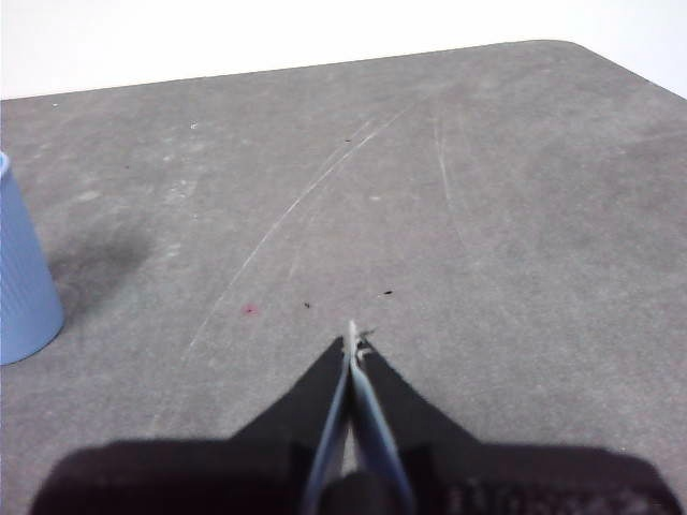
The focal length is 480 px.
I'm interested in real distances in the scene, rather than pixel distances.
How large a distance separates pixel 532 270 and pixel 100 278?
0.296 metres

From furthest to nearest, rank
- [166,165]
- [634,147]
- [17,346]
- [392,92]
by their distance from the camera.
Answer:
[392,92] → [166,165] → [634,147] → [17,346]

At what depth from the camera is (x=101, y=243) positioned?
0.377m

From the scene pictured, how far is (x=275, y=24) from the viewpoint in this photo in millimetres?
678

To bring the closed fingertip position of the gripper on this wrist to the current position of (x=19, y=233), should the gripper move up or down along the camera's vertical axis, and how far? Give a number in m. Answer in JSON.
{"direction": "up", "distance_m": 0.038}

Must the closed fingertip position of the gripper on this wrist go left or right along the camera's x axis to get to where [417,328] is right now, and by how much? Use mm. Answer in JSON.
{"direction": "right", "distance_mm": 38}

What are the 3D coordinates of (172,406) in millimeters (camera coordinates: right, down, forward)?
(-93, 78, 252)

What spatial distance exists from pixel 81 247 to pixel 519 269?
1.057ft

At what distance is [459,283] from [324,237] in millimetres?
108

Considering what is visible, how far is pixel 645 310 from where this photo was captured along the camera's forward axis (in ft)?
0.922

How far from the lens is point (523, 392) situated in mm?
244

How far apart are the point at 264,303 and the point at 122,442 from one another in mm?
255

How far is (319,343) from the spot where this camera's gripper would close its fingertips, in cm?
14.9

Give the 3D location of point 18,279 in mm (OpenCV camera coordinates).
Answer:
(-186, 13, 271)

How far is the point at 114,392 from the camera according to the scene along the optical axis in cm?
26.2

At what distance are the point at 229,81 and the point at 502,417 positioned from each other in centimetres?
60.9

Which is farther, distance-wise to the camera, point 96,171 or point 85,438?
point 96,171

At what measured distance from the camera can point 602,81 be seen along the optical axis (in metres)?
0.584

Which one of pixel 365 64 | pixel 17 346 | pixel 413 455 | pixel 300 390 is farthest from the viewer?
pixel 365 64

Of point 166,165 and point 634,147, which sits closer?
point 634,147

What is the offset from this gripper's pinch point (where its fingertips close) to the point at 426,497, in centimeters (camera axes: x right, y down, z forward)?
(1.0, 0.4, -7.3)

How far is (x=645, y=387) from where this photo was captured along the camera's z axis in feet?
0.789

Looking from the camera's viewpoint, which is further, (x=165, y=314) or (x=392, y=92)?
(x=392, y=92)

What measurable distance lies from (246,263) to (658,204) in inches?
12.17

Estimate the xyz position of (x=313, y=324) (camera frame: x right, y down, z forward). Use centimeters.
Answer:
(-2.3, 4.2, 29.2)

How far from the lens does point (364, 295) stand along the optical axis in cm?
31.0

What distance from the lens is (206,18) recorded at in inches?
26.02
